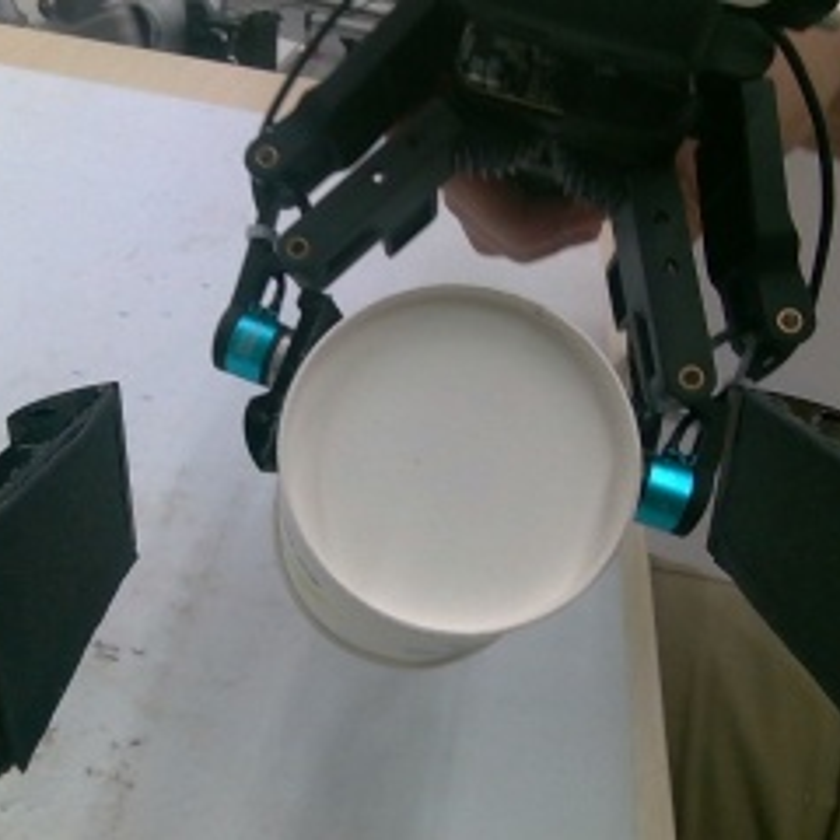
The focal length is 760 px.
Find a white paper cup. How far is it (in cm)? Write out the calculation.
Pixel: (460, 449)
Edges: (281, 476), (638, 476)
Apparent size = 638 − 281 = 357 px
Actual size ≈ 6.2 cm
Depth = focal length × actual size / apparent size = 760 × 6.2 / 357 = 13.2 cm
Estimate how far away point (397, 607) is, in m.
0.124
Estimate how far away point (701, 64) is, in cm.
15.1
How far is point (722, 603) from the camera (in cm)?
36.3
